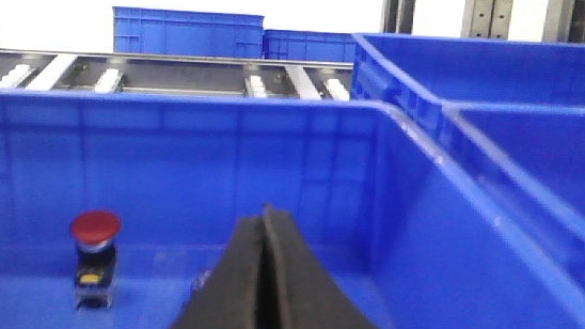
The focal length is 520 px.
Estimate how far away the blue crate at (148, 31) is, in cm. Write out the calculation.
Actual size ~ 35.9 cm
Opposite edges: (114, 29), (261, 37)
Apparent size = sqrt((261 - 114)**2 + (37 - 29)**2) = 147 px
Distance = focal length * actual size / apparent size = 520 * 35.9 / 147 = 127.0 cm
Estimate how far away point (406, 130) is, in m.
0.415
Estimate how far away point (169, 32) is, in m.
1.285
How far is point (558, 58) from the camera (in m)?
0.767
